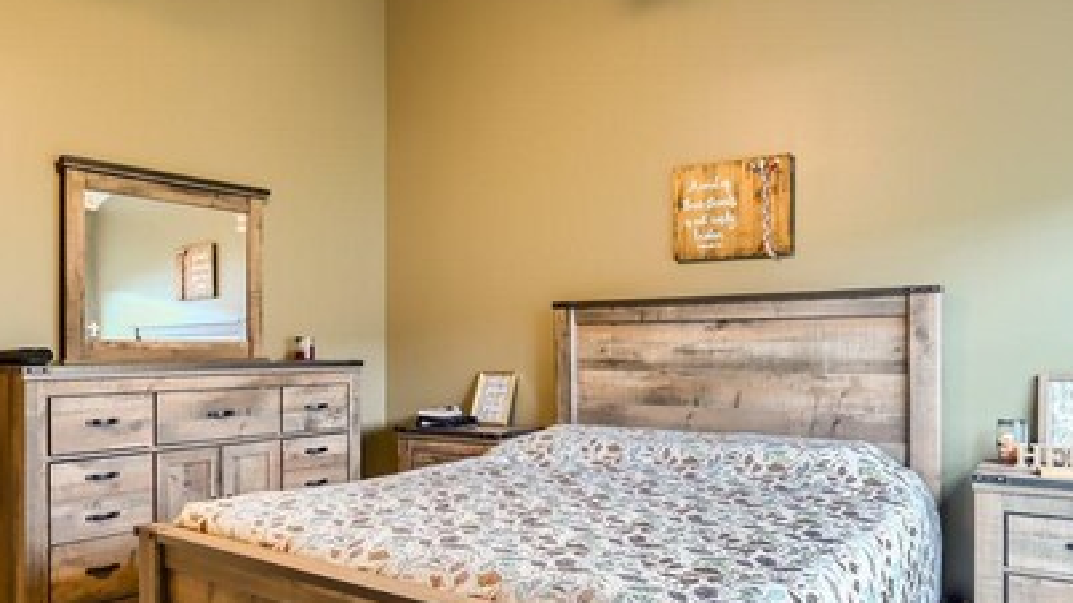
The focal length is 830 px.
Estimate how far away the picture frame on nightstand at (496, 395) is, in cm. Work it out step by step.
Opposite edges: (494, 370), (494, 426)
Physical span ≈ 30.2 cm
Apparent span = 426 - 370 = 56 px
Depth = focal length × physical span / apparent span = 830 × 30.2 / 56 = 447.6 cm
